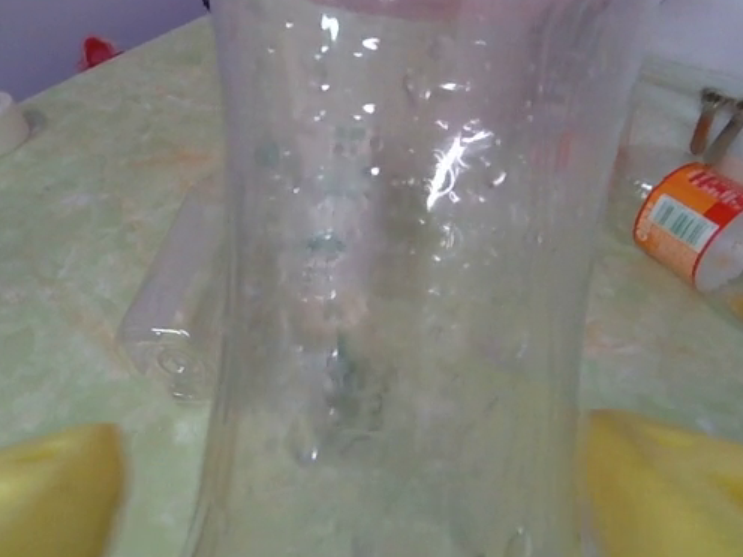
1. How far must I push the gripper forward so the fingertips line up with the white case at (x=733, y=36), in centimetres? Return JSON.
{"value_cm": 28}
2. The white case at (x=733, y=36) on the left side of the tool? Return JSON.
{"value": false}
